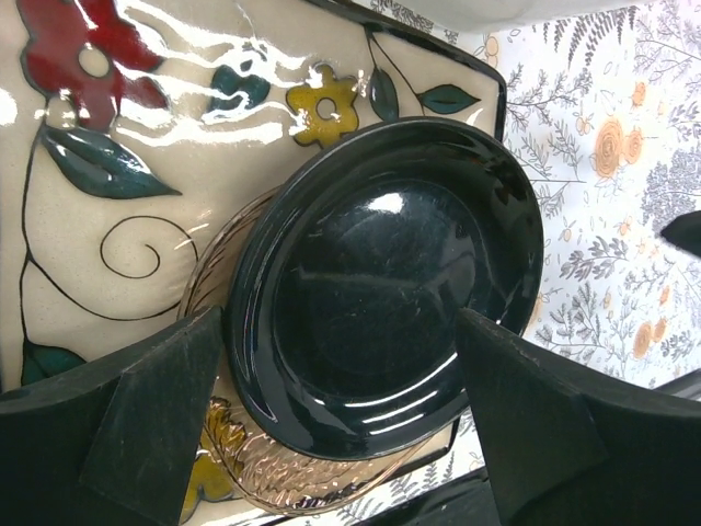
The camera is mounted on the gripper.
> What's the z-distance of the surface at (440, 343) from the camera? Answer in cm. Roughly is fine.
around 21 centimetres
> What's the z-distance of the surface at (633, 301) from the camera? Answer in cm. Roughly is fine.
around 40 centimetres
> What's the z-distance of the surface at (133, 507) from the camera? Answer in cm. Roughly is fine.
around 9 centimetres
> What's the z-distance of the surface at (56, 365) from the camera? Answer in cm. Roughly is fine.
around 13 centimetres
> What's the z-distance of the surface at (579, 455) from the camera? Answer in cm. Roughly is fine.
around 7 centimetres
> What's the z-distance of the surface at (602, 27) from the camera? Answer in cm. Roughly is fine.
around 29 centimetres
